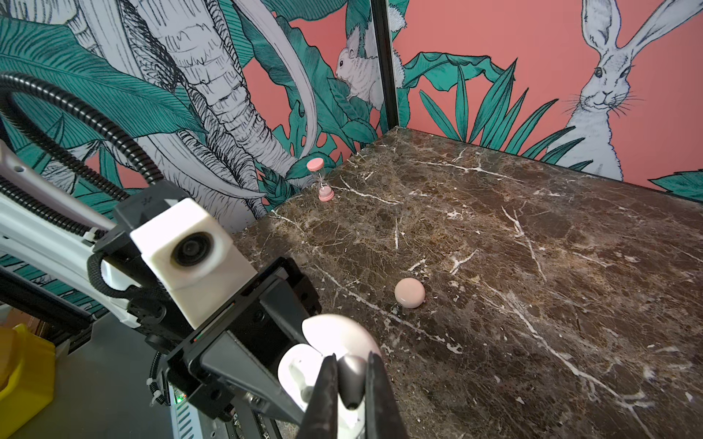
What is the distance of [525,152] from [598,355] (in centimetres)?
46.3

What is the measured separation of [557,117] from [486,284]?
1.314 feet

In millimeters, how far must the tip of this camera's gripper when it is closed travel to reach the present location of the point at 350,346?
17

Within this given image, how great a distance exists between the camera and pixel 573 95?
0.488m

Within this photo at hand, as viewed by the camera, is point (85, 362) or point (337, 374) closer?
point (337, 374)

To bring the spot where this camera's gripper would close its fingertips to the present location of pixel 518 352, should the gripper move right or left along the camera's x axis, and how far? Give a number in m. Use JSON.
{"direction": "right", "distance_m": 0.227}

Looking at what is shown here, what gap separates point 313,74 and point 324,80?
0.041m

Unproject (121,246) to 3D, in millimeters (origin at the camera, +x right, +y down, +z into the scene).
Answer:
(-167, 13, 180)

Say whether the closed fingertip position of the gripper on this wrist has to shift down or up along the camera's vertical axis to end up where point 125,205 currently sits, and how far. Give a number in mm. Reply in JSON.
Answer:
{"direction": "up", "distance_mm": 61}

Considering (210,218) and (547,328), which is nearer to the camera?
(210,218)

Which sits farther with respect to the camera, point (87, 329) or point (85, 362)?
point (87, 329)

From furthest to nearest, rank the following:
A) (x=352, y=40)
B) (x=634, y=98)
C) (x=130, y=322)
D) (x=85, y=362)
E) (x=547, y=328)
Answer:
(x=352, y=40)
(x=85, y=362)
(x=634, y=98)
(x=547, y=328)
(x=130, y=322)

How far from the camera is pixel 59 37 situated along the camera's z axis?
39.5cm

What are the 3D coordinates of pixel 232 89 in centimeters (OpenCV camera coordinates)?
(-26.9, -29.9, 56.8)

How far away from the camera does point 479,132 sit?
679 millimetres

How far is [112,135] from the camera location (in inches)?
6.29

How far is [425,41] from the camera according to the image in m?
0.663

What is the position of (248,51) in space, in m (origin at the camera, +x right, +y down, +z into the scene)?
(-0.227, -0.375, 0.557)

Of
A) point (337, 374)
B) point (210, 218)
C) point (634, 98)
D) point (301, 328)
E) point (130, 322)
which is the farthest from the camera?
point (634, 98)

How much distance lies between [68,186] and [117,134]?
1.631 ft

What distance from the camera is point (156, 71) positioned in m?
0.480

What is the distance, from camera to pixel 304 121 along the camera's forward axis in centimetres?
70.6

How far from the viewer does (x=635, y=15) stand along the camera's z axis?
0.385 m

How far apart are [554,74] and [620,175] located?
23.2 cm

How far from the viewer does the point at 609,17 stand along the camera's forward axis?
0.404m

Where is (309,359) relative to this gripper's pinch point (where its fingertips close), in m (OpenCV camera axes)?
(-0.018, 0.011, 0.027)

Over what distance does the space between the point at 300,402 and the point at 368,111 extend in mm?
853
